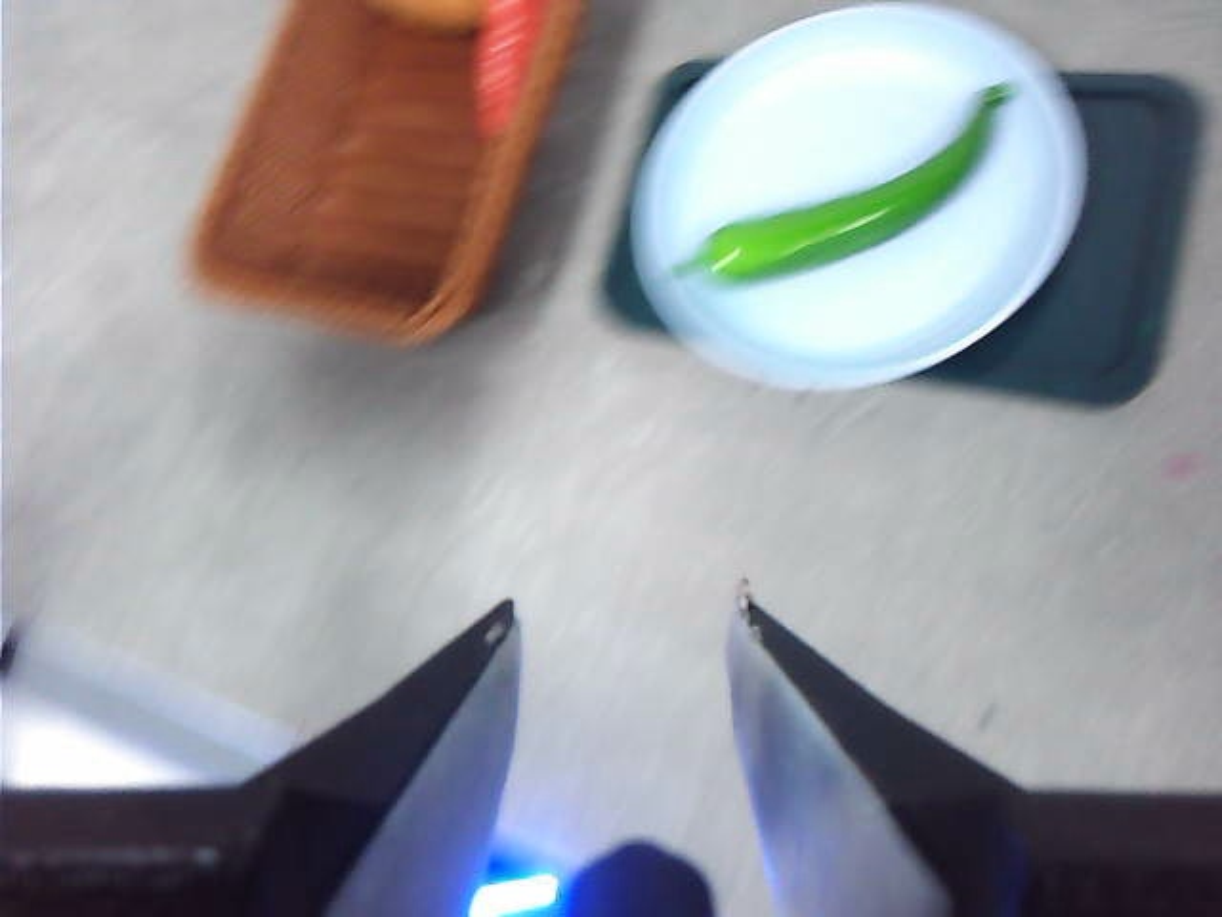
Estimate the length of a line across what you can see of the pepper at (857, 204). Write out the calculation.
Actual size ≈ 13.7 cm
Opposite edges: (719, 278), (988, 136)
Apparent size = √((988 − 719)² + (278 − 136)²) = 304 px
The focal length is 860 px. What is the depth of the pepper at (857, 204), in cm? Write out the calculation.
Depth = focal length × actual size ÷ apparent size = 860 × 13.7 ÷ 304 = 38.8 cm
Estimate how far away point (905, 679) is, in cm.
37.0
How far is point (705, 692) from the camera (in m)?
0.397
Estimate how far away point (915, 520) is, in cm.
38.5
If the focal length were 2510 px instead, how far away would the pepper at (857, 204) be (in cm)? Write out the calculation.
Depth = focal length × actual size ÷ apparent size = 2510 × 13.7 ÷ 304 = 113.1 cm
